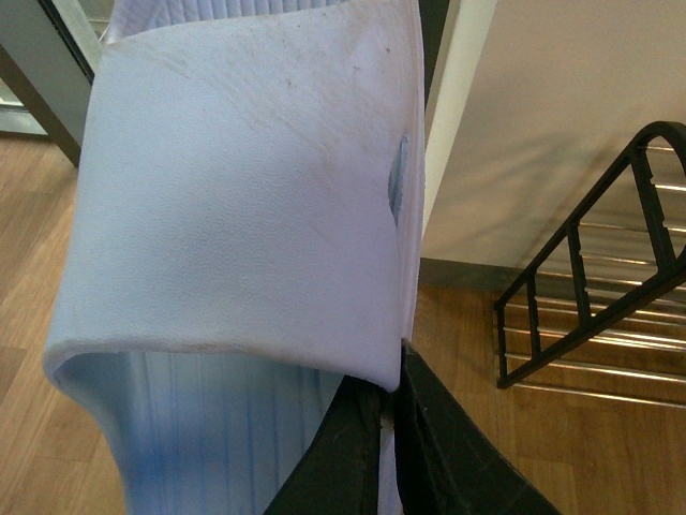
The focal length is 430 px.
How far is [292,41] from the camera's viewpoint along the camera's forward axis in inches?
3.23

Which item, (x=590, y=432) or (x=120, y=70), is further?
(x=590, y=432)

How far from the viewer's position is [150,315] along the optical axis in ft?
0.214

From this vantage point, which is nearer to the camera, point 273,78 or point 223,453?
point 273,78

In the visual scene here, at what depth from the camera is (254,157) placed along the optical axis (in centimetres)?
7.3

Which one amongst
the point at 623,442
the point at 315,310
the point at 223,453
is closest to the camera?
the point at 315,310

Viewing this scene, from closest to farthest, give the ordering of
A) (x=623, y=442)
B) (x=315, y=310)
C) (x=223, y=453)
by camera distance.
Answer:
(x=315, y=310) < (x=223, y=453) < (x=623, y=442)

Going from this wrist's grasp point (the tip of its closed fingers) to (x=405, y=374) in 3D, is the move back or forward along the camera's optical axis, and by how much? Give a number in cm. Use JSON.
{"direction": "back", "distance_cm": 2.5}

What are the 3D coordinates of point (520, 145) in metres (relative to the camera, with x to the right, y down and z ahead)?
(0.200, -0.133, 0.480)

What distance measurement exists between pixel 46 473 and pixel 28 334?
29.3 cm

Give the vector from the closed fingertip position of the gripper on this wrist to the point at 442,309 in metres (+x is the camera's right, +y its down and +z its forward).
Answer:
(0.182, 0.067, 0.720)

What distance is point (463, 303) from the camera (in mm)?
828

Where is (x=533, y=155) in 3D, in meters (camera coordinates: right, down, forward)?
(0.221, -0.125, 0.494)

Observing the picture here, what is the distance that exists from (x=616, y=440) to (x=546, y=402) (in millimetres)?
120

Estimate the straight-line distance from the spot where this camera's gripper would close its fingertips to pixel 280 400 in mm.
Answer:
39

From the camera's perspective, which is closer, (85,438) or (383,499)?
(383,499)

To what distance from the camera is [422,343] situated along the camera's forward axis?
2.581ft

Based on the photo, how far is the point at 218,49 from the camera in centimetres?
8.1

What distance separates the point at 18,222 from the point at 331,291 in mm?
1228

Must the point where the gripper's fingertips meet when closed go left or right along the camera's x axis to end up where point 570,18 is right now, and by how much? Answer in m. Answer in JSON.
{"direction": "right", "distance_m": 0.182}

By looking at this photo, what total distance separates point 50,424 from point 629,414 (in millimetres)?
1005

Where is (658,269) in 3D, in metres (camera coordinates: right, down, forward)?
(0.271, 0.006, 0.364)

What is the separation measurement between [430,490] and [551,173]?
535mm

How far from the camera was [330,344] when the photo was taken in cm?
6.9

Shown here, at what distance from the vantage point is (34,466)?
27.82 inches

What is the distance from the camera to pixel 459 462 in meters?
0.062

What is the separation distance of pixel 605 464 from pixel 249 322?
818 mm
